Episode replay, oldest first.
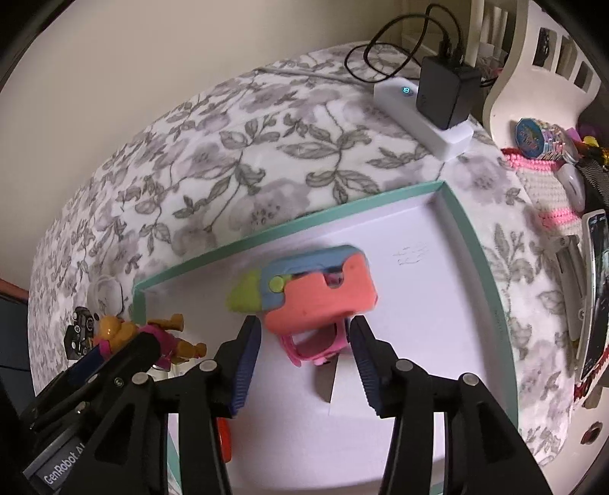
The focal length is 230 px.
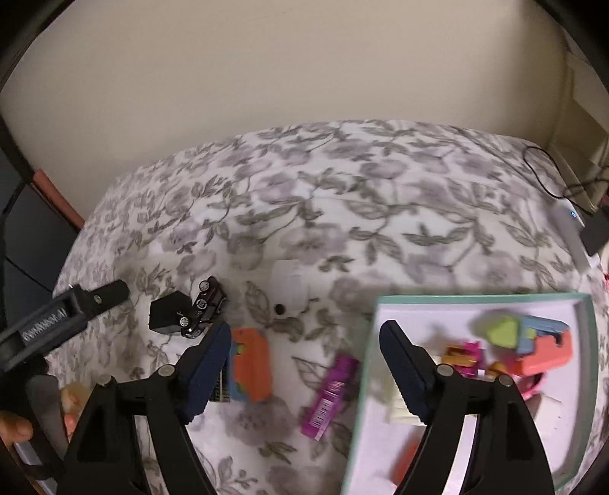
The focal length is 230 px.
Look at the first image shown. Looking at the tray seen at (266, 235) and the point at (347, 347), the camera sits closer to the point at (347, 347).
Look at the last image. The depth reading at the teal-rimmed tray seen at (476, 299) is 6.3in.
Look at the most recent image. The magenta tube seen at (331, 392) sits 6.7in from the camera.
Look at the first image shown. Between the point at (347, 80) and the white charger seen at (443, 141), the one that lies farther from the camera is the point at (347, 80).
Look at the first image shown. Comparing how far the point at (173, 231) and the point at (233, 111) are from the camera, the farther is the point at (233, 111).
